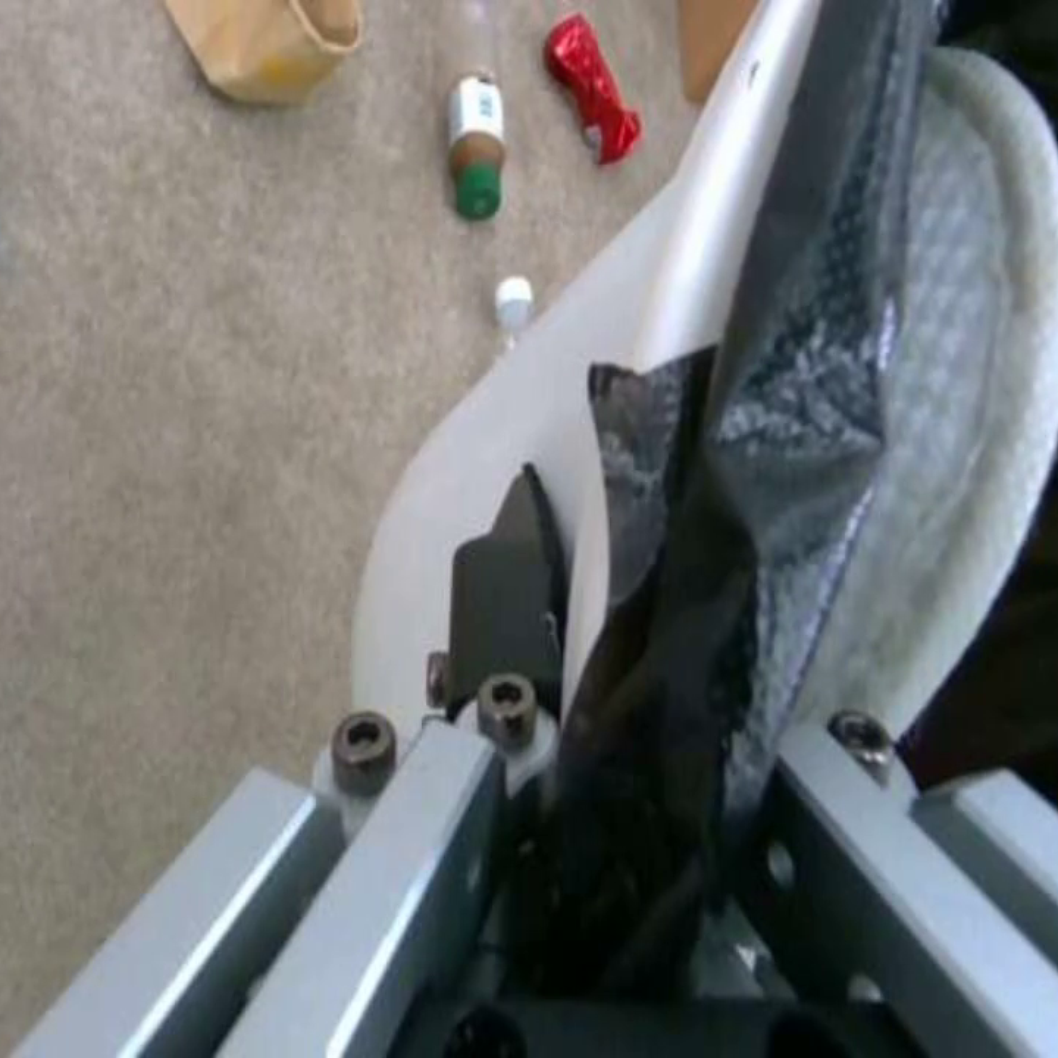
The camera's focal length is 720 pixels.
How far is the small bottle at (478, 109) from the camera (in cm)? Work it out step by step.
Physical size ~ 4.8 cm
Edge pixels: (448, 110), (501, 109)
Size in the image = sqrt((501 - 448)**2 + (110 - 109)**2) = 53 px
Distance = focal length * physical size / size in the image = 720 * 4.8 / 53 = 65.2 cm
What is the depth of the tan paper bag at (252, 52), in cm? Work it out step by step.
Physical size ~ 11.5 cm
Edge pixels: (193, 52), (350, 52)
Size in the image = 350 - 193 = 157 px
Distance = focal length * physical size / size in the image = 720 * 11.5 / 157 = 52.7 cm
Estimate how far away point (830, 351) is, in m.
0.08
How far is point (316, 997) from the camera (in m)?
0.06
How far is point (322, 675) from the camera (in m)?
0.48
